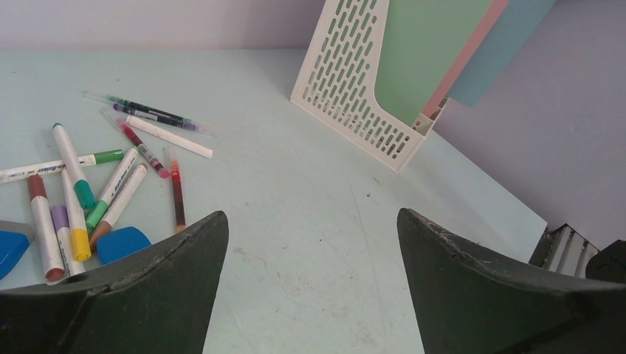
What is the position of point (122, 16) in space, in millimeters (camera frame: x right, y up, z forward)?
(-317, 267, 517)

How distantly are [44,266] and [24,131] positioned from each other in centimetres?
19.0

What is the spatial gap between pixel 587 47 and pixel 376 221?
1.751 feet

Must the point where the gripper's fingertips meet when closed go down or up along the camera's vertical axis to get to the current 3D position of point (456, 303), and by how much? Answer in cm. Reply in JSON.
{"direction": "down", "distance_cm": 1.7}

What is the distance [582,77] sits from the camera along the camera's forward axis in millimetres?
607

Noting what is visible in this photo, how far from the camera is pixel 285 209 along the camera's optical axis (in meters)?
0.429

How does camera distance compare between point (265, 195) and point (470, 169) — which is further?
point (470, 169)

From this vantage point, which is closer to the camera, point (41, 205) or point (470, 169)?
point (41, 205)

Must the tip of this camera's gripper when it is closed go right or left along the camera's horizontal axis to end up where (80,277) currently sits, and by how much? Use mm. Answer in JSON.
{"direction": "left", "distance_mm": 54}

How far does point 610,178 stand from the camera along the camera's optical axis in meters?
0.619

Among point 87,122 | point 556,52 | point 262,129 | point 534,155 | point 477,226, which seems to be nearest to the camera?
point 87,122

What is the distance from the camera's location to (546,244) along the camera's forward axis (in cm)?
63.1

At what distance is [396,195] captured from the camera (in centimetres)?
54.3

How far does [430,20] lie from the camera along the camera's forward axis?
446 mm

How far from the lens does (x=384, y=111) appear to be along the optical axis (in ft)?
1.789

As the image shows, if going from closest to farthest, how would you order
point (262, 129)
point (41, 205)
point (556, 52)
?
point (41, 205)
point (262, 129)
point (556, 52)

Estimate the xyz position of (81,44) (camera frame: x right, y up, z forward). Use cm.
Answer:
(-37.7, 21.6, 50.7)

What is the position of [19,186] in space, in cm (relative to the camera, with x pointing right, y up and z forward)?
(-29.9, -0.8, 31.8)

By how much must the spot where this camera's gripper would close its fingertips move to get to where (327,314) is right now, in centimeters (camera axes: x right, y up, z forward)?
(1.5, -13.1, 19.6)

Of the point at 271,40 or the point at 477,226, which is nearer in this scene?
the point at 477,226

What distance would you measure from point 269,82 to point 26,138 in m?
0.406

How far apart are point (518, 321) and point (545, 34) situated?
77.2 centimetres

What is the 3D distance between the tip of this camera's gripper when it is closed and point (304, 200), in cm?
30.4

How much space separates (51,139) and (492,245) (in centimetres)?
66.0

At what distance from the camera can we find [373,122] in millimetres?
565

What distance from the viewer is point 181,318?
9.8cm

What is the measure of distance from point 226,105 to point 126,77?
158mm
